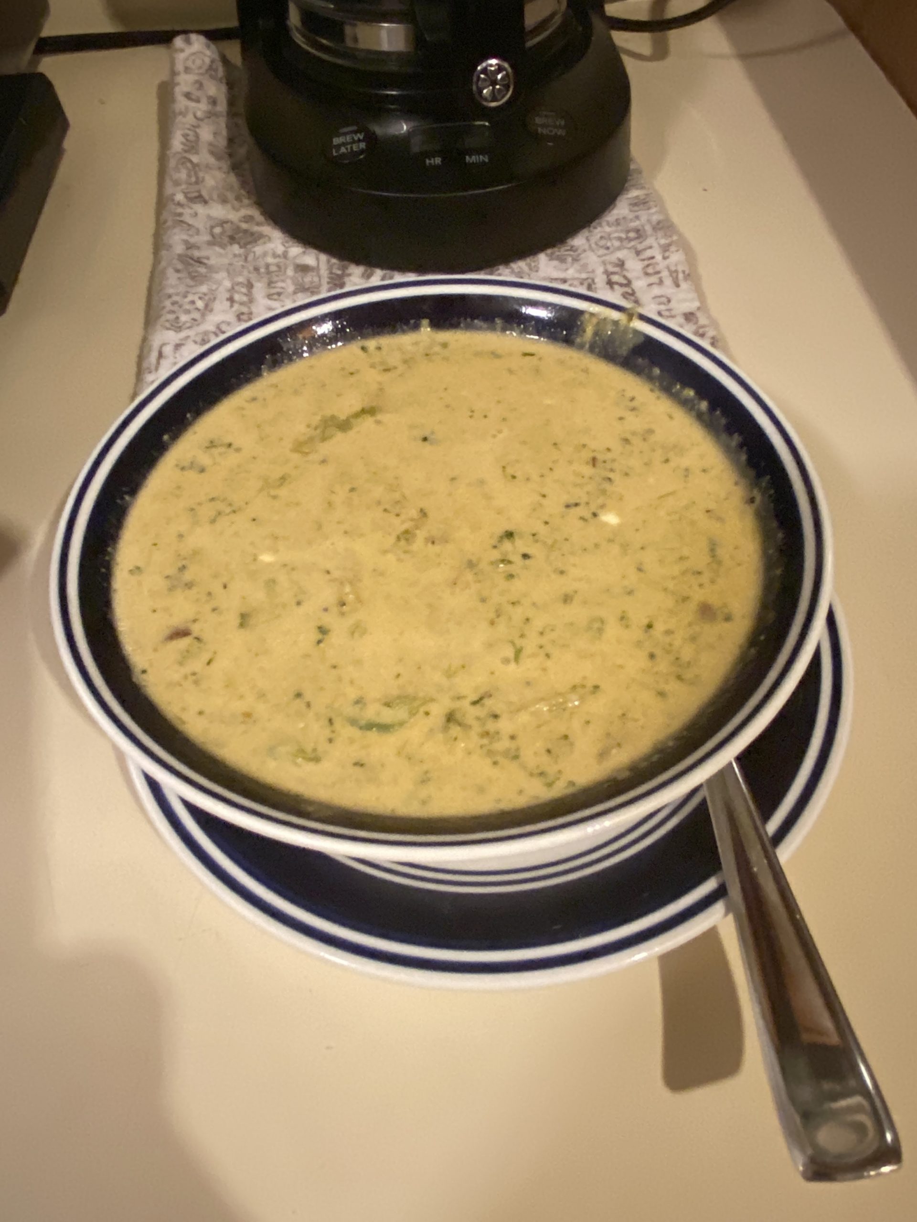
Tell me: the metal spoon or the white plate, which is nearer the camera? the metal spoon
For a two-finger grasp, how wide is the bowl rim (millimetres)? approx. 220 mm
